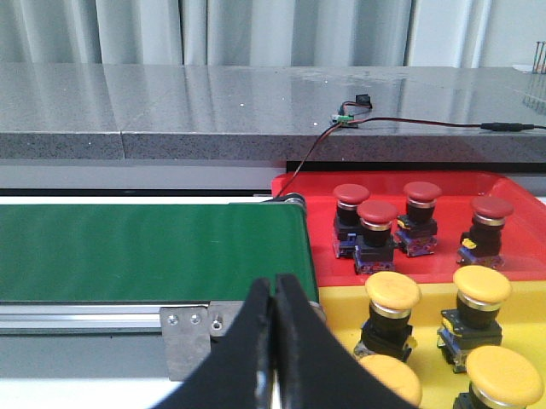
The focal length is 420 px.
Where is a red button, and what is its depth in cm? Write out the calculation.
Position in the image: (351, 193)
Edges: (333, 194), (369, 194)
Span in pixels = 369 - 333 = 36 px
Physical span ~ 3.6 cm
Depth = focal length * physical span / span in pixels = 420 * 3.6 / 36 = 42.0 cm
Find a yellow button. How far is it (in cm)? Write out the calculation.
Position in the image: (391, 290)
Edges: (365, 285), (420, 296)
Span in pixels = sqrt((420 - 365)**2 + (296 - 285)**2) = 56 px
Physical span ~ 3.7 cm
Depth = focal length * physical span / span in pixels = 420 * 3.7 / 56 = 27.8 cm
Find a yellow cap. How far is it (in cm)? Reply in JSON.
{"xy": [389, 371], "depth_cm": 22.9}
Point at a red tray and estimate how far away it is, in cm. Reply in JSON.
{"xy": [524, 232], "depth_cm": 50.6}
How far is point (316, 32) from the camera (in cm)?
118.5
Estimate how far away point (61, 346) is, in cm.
33.7
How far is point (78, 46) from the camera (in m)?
1.138
